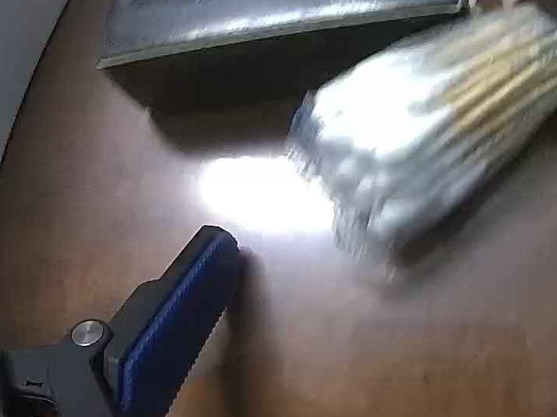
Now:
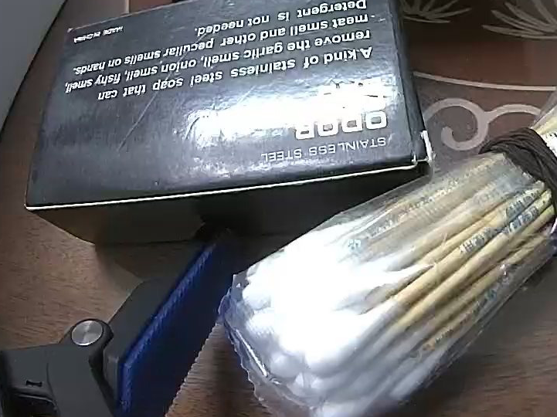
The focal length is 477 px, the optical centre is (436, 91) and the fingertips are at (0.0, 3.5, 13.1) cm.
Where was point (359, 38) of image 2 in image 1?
out of view
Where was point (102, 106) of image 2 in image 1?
out of view
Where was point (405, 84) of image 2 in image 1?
out of view
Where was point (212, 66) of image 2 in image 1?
out of view
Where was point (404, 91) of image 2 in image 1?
out of view
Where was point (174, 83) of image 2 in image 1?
out of view
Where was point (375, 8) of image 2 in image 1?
out of view
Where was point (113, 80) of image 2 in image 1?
out of view
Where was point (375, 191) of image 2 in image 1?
[428, 28]
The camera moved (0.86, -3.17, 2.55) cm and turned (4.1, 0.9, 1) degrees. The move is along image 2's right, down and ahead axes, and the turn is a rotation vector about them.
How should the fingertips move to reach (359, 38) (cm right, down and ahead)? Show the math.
Same point in image 1: out of view, so can't triangulate
Depth ≈ 12.6 cm
Right of the camera = (x − centre x) × depth ÷ focal length = (359 − 436) × 12.6 ÷ 477 = -2.0 cm
Down from the camera = (y − centre y) × depth ÷ focal length = (38 − 91) × 12.6 ÷ 477 = -1.4 cm
From the fingertips = (right, down, depth) − fingertips = (-2.0, -1.4, 12.6) − (0.0, 3.5, 13.1) = (-2.0, -4.9, -0.5) cm
If I closed now, would that point be between the fingertips? no
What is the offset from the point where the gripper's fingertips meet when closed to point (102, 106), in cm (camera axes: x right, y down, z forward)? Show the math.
Same point in image 1: out of view, so can't triangulate
Depth ≈ 11.4 cm
Right of the camera ≈ -9.7 cm
Down from the camera ≈ 0.4 cm
From the fingertips = (right, down, depth) − fingertips = (-9.7, 0.4, 11.4) − (0.0, 3.5, 13.1) = (-9.7, -3.1, -1.7) cm
If I closed now, would that point be between the fingertips? no
